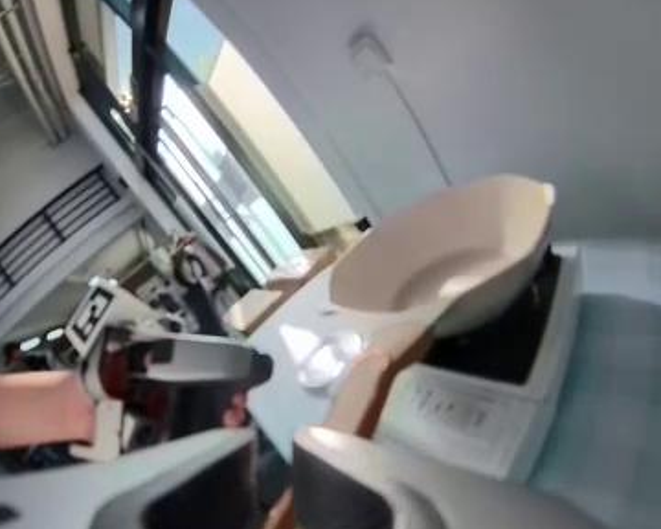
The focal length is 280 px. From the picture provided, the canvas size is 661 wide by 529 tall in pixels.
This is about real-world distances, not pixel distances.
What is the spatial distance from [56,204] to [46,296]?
1712 mm

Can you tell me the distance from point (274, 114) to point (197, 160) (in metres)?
1.191

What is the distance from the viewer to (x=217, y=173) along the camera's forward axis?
2103 mm

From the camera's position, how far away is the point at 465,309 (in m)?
0.241

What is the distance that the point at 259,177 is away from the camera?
1.736 metres

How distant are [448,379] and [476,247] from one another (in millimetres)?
222

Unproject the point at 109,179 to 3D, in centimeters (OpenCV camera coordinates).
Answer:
(-396.5, -172.1, 400.8)

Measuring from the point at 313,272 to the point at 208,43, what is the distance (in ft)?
4.691

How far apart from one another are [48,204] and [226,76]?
4795mm

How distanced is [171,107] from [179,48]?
1.967 ft

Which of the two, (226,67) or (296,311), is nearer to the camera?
(296,311)

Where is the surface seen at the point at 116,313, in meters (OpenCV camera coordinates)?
(-0.180, 0.039, 0.187)

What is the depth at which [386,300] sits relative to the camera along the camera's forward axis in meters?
0.439

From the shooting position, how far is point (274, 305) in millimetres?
1275

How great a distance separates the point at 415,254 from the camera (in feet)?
1.565

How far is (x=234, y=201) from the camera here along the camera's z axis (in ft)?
7.301

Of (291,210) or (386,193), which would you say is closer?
(386,193)

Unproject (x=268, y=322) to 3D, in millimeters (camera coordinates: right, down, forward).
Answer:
(-213, 203, 936)

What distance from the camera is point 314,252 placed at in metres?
1.569

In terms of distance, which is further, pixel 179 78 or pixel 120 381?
pixel 179 78

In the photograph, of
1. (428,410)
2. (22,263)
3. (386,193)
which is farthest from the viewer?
(22,263)

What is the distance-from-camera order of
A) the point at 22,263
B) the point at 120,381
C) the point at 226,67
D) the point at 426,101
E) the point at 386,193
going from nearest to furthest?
the point at 120,381, the point at 426,101, the point at 386,193, the point at 226,67, the point at 22,263

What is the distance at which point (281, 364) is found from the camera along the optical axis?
25.08 inches
